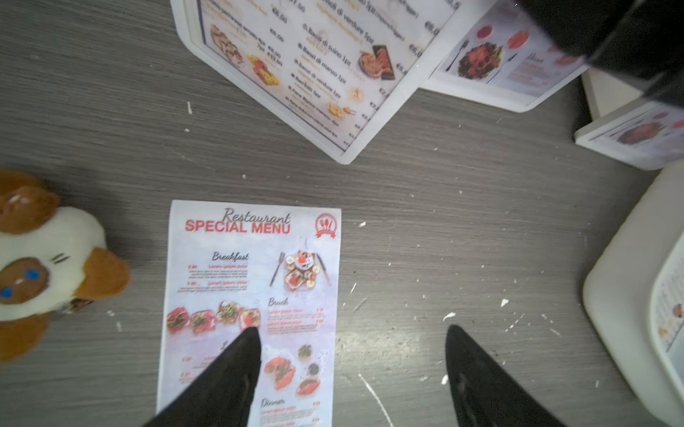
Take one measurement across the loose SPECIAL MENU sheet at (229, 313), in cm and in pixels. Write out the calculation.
Real size ≈ 13.7 cm
Opposite edges: (163, 310), (336, 319)
Size in pixels = √((336 - 163)² + (319 - 310)²) = 173 px
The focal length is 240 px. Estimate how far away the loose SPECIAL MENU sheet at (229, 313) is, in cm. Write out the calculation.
Depth = focal length × real size / size in pixels = 240 × 13.7 / 173 = 19.0 cm
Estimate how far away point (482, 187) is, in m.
0.272
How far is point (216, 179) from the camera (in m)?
0.200
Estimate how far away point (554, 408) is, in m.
0.281
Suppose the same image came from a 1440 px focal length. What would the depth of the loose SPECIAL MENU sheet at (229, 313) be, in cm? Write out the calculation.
Depth = focal length × real size / size in pixels = 1440 × 13.7 / 173 = 114.0 cm
